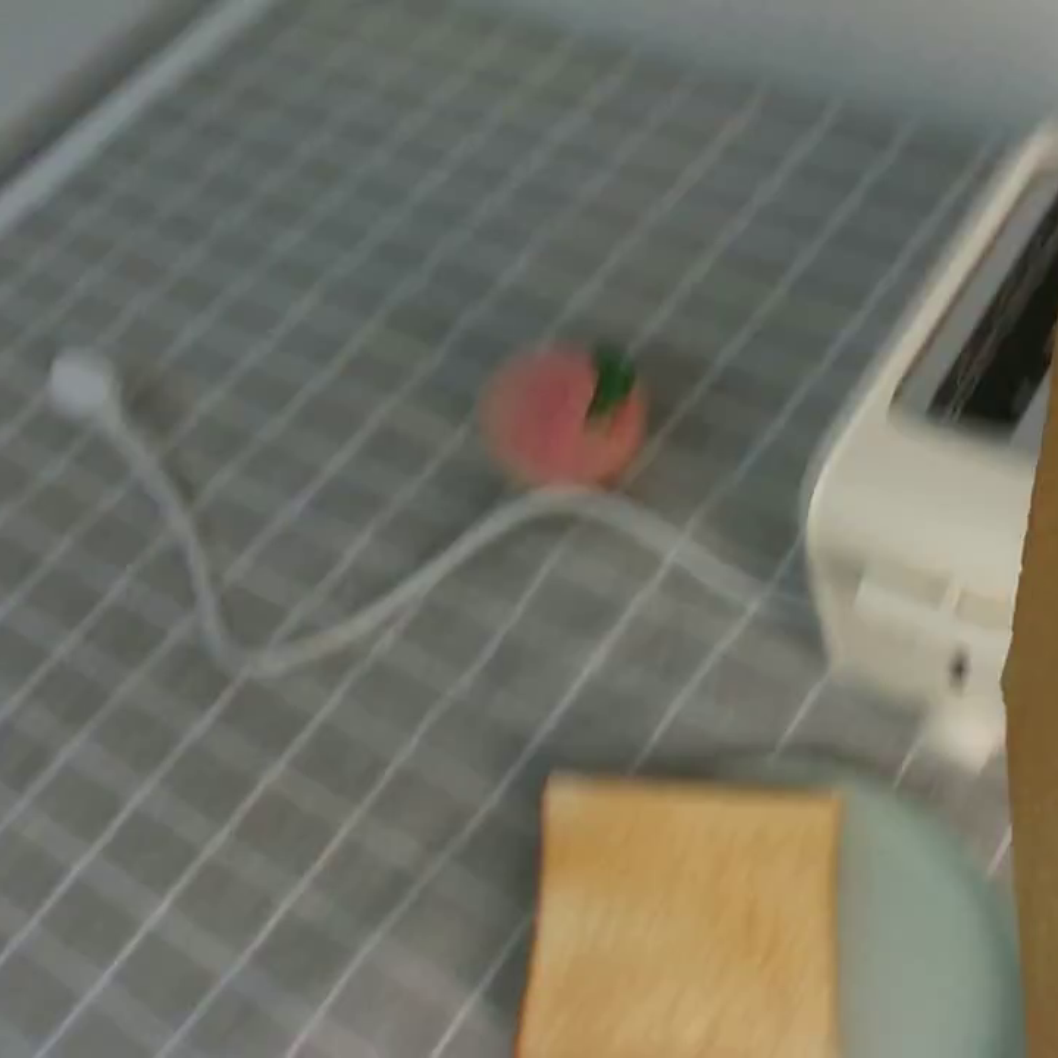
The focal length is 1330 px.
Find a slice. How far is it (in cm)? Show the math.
Position in the image: (681, 972)
Edge pixels: (536, 916), (834, 918)
Span in the image = sqrt((834 - 536)**2 + (918 - 916)**2) = 298 px
Real span ~ 10.9 cm
Distance from the camera = focal length * real span / span in the image = 1330 * 10.9 / 298 = 48.6 cm
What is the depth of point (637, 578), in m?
0.625
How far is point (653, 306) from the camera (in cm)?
72.5
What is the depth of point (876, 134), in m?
0.764
